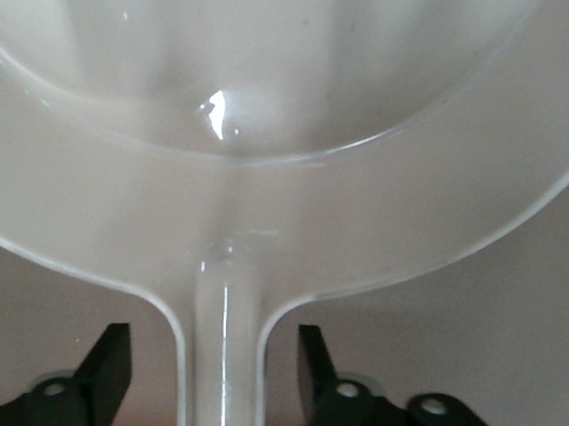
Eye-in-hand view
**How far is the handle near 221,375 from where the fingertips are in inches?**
approx. 0.9 in

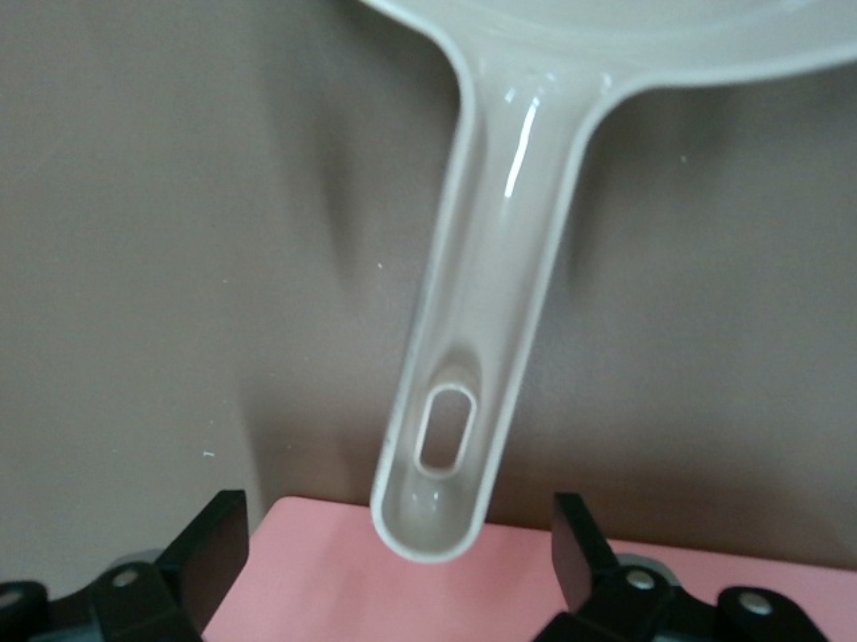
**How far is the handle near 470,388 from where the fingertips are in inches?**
approx. 2.2 in

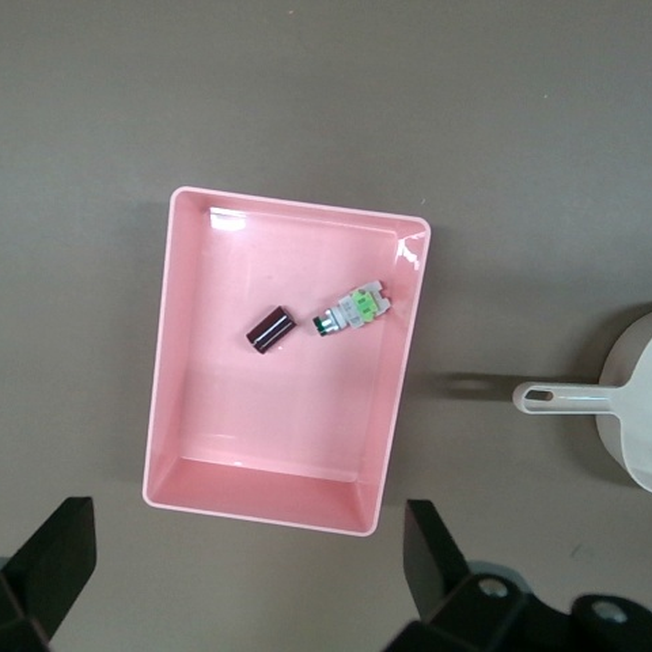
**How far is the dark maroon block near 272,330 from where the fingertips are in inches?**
approx. 16.5 in

